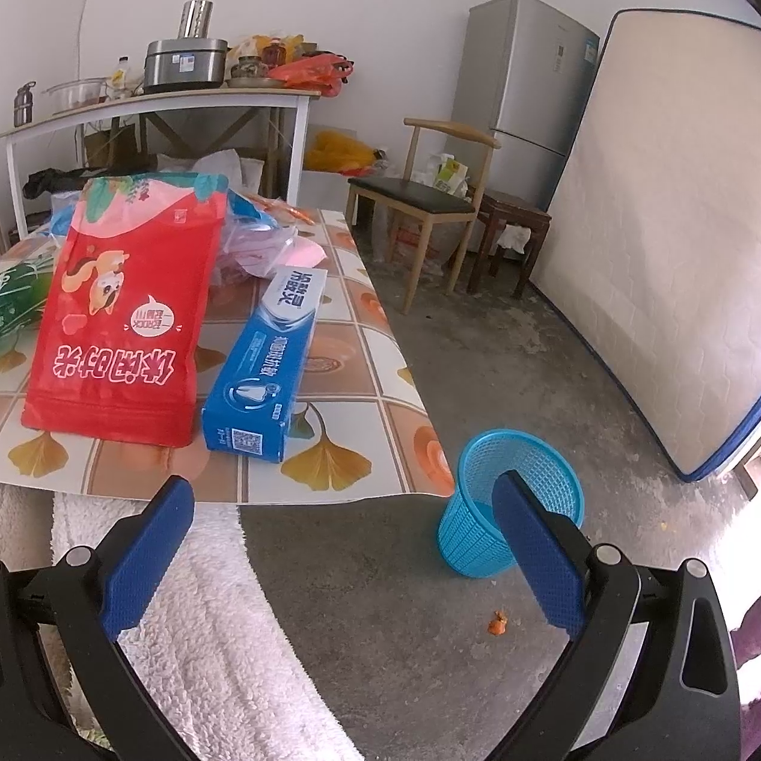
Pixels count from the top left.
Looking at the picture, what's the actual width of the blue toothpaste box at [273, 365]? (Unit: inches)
1.9 inches.
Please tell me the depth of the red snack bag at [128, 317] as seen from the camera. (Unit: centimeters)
20.1 centimeters.
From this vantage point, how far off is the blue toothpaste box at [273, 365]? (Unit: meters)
0.226 meters.
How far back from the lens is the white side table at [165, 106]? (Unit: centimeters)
79.3 centimeters.
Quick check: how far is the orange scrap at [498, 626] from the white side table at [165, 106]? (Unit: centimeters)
154.3 centimeters.
